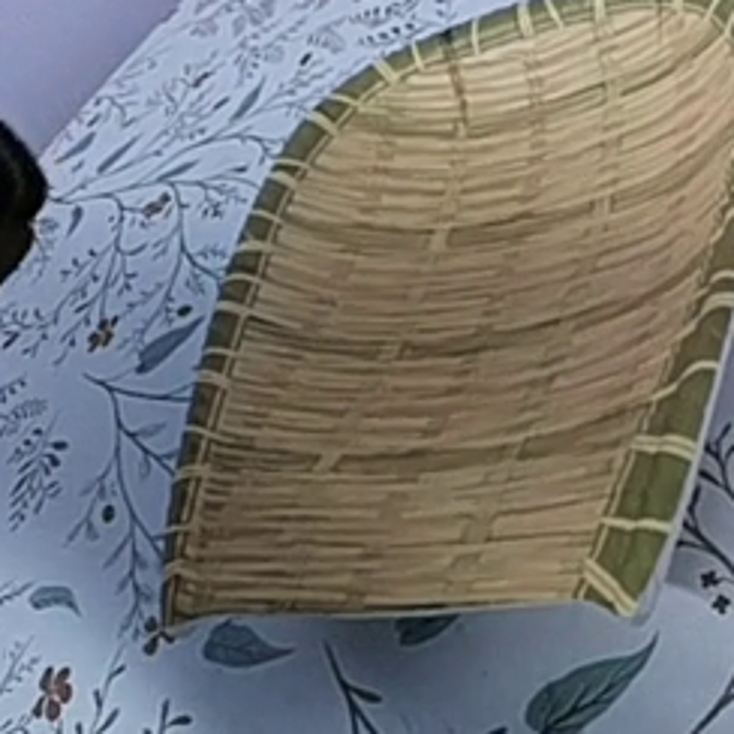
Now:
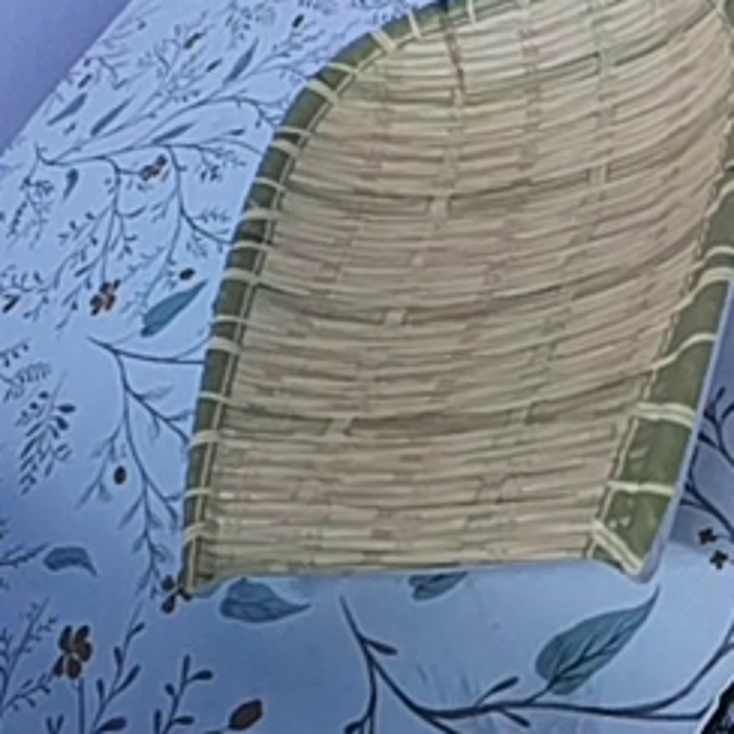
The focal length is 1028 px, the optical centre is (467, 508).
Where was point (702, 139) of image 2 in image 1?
[708, 166]
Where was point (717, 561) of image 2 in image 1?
[719, 605]
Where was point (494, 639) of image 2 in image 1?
[483, 687]
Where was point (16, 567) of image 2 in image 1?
[1, 605]
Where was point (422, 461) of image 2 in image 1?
[410, 498]
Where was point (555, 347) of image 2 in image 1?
[552, 380]
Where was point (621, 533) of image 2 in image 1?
[614, 573]
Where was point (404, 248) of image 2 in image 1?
[402, 282]
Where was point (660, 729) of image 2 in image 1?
out of view
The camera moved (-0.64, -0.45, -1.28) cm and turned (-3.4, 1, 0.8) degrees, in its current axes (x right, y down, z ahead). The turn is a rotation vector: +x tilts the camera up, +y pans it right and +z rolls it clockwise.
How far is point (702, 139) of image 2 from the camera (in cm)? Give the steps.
Match in image 1: (708, 166)
Lens distortion: too large to triangulate
Depth by eye: about 24.8 cm
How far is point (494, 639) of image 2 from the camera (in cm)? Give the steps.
Match in image 1: (483, 687)
Lens distortion: small
Corrected for the turn = (483, 687) rotated by (3.4, -1, -0.8) degrees = (467, 625)
Disparity in x = 467 - 494 = -27 px
Pixels from centre = 467 - 467 = 0 px
Depth = (focal length * move right - pixels from centre * move ahead) / disparity = (1028 * (-0.64) - 0 * (-1.28)) / (-27) = (-657.92 - 0) / (-27) = -657.92 / (-27) = 24.4 cm
